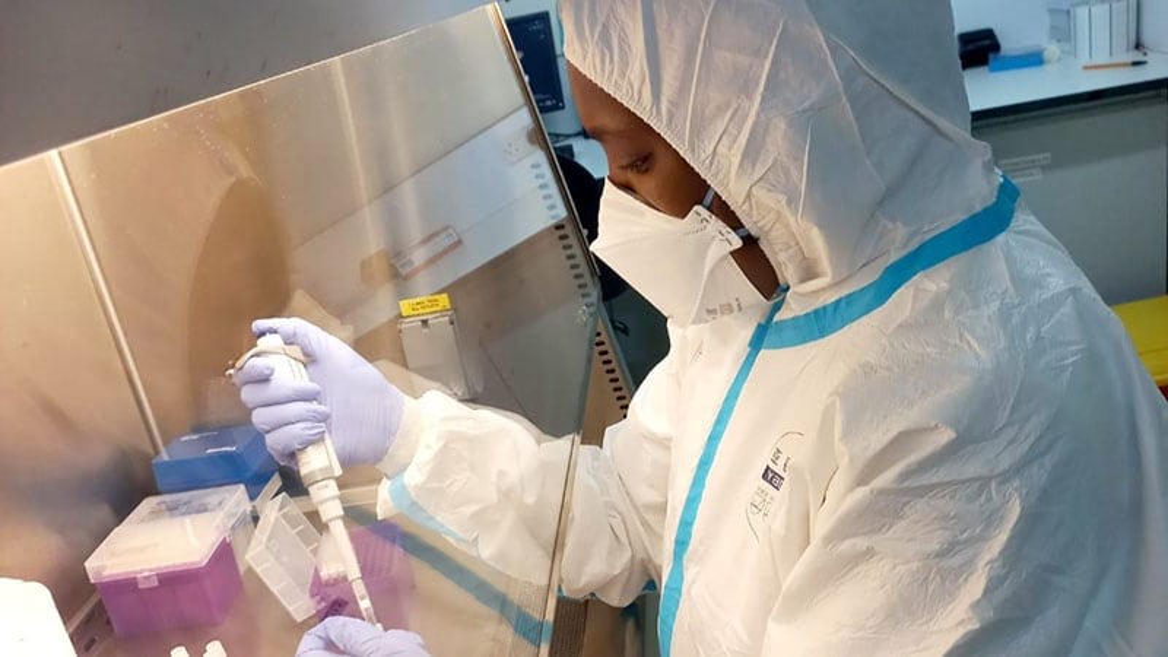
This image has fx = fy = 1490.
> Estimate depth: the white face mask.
109.7 cm, roughly.
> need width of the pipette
I'd say 3.0 cm.
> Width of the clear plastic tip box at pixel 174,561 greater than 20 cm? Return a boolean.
False
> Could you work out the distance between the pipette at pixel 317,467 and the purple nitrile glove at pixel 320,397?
Around 6.8 cm.
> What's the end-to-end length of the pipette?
It measures roughly 23.7 cm.
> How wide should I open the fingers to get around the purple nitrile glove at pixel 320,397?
Best guess: 10.5 cm.
